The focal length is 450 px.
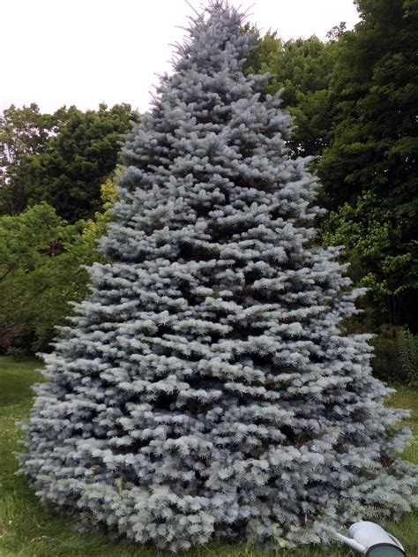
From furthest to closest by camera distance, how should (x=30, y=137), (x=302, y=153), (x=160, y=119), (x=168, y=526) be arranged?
1. (x=30, y=137)
2. (x=302, y=153)
3. (x=160, y=119)
4. (x=168, y=526)

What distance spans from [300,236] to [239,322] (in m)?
0.87

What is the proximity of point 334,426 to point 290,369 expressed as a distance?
1.72ft

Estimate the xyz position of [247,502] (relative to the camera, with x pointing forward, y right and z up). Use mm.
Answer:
(2889, 248, -1448)

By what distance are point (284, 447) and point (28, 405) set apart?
7495 mm

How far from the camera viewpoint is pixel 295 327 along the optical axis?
316 centimetres

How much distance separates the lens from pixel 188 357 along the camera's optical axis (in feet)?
10.5

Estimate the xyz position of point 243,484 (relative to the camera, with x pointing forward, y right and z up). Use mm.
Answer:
(2891, 225, -1329)

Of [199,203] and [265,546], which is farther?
[199,203]

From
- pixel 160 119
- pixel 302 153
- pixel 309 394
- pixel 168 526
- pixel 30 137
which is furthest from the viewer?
pixel 30 137

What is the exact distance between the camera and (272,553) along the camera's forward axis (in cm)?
281

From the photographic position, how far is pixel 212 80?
4.00 metres

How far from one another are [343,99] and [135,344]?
1422 cm

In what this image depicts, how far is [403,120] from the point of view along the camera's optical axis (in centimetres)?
1184

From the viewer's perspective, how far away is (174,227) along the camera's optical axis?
3.62 meters

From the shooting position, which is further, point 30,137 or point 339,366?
point 30,137

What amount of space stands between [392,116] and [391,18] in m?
2.40

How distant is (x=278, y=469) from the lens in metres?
2.89

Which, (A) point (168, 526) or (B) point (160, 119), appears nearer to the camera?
(A) point (168, 526)

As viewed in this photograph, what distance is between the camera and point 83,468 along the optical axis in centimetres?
293

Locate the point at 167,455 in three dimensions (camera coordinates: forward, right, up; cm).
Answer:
(287, -27, -113)

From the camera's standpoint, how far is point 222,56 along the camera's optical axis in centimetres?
415

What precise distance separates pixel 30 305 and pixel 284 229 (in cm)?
614
